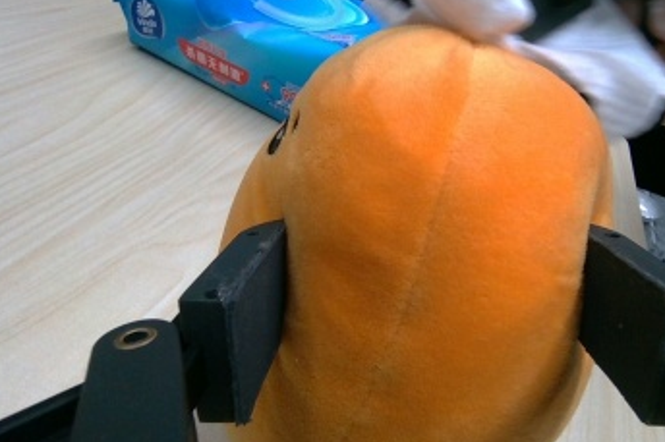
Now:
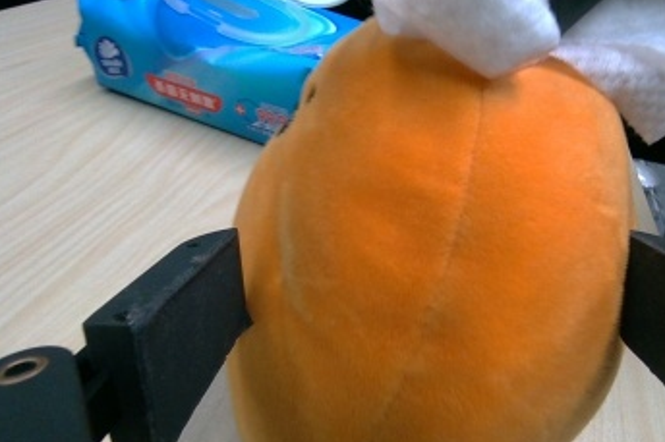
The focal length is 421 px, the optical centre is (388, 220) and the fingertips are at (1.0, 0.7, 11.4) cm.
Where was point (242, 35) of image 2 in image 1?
[278, 14]
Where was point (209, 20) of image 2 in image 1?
out of view
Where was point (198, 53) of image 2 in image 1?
[233, 25]
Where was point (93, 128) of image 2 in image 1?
[120, 83]
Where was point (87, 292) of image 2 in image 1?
[101, 239]
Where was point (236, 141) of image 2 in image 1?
[257, 116]
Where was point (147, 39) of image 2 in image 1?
[185, 5]
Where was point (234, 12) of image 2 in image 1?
out of view
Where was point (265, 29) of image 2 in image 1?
[300, 11]
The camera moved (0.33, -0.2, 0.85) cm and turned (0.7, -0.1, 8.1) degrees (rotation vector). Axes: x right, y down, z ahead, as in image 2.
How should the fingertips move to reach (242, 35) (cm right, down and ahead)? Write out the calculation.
In image 1: (278, 14)
Lens distortion: small
With the camera's turn undone = (278, 14) rotated by (-0.7, 0.1, -8.1) degrees = (252, 38)
Parallax in x = 252 - 242 = 10 px
Pixels from centre = 252 - 388 = -136 px
Depth = (focal length · move right - pixels from centre · move ahead) / parallax = (421 · 0.33 - (-136) · 0.85) / 10 = (138.93 - (-115.6)) / 10 = 254.53 / 10 = 25.5 cm
Right of the camera = (x - centre x) · depth / focal length = (242 - 388) · 25.5 / 421 = -8.8 cm
Down from the camera = (y - centre y) · depth / focal length = (35 - 220) · 25.5 / 421 = -11.2 cm
From the fingertips = (right, down, depth) - fingertips = (-8.8, -11.2, 25.5) - (1.0, 0.7, 11.4) = (-9.8, -11.9, 14.1) cm
Between the fingers? no
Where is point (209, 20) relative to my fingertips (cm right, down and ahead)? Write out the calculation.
In image 1: out of view, so can't triangulate
Depth by eye ≈ 26.6 cm
Right of the camera ≈ -11.4 cm
Down from the camera ≈ -12.8 cm
From the fingertips = (right, down, depth) - fingertips = (-11.4, -12.8, 26.6) - (1.0, 0.7, 11.4) = (-12.4, -13.5, 15.2) cm
Between the fingers? no
